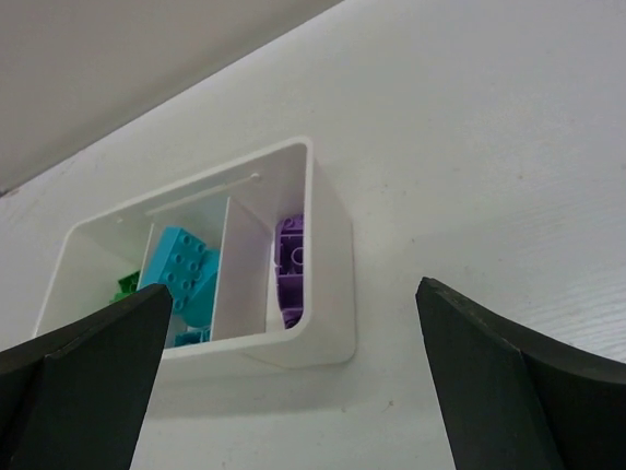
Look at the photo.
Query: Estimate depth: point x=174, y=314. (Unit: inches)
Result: Looks like 13.4in.
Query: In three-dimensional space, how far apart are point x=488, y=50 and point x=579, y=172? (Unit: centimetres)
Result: Close to 14.8cm.
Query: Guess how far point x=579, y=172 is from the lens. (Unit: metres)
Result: 0.288m.
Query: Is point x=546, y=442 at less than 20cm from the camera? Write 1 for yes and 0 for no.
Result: 1
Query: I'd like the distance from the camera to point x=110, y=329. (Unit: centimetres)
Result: Maybe 10.5cm.
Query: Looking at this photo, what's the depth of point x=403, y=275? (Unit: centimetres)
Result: Close to 31.6cm.
